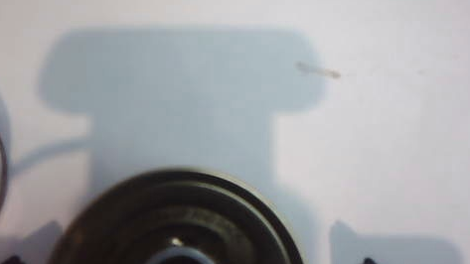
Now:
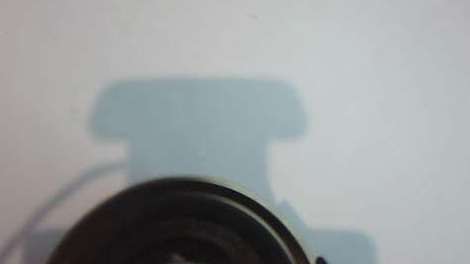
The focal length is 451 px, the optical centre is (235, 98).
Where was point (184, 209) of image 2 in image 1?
on the gripper
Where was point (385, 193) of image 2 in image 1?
[150, 45]
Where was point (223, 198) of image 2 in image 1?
on the gripper
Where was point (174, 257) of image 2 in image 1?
on the gripper
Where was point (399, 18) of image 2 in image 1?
out of view
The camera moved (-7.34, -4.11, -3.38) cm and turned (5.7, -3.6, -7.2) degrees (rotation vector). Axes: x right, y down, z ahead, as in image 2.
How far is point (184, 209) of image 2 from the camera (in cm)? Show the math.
In image 1: it moves with the camera, so can't triangulate
Estimated depth: about 8.5 cm
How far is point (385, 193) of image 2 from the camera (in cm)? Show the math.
In image 1: (150, 45)
Lens distortion: small
Corrected for the turn = (150, 45) rotated by (-5.7, 3.6, 7.2) degrees = (184, 82)
Disparity in x = 184 - 385 = -201 px
Pixels from centre = 184 - 235 = -51 px
Depth = (focal length * move right - pixels from centre * move ahead) / disparity = (451 * (-7.34) - (-51) * (-3.38)) / (-201) = (-3310.34 - 172.38) / (-201) = -3482.72 / (-201) = 17.3 cm
